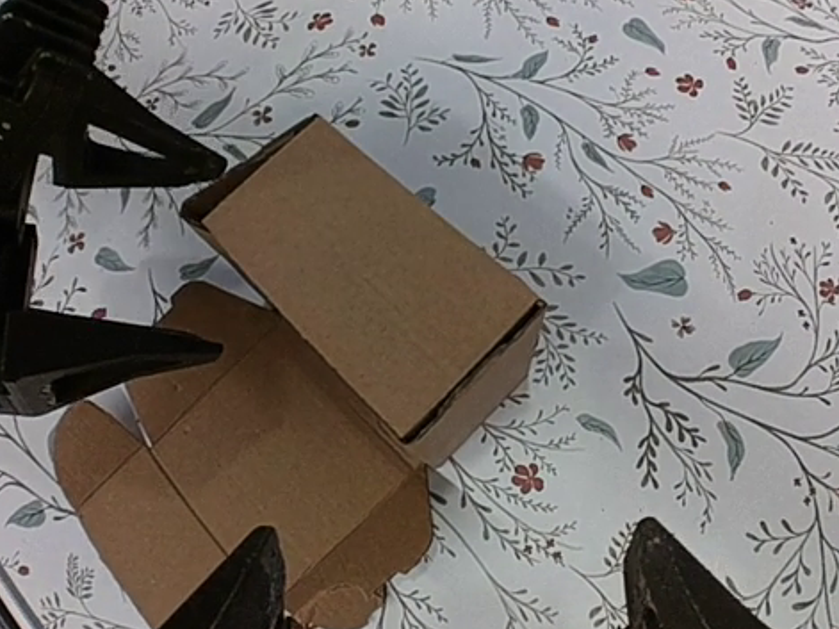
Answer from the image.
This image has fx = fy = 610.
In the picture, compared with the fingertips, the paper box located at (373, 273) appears higher.
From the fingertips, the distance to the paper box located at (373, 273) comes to 109 millimeters.
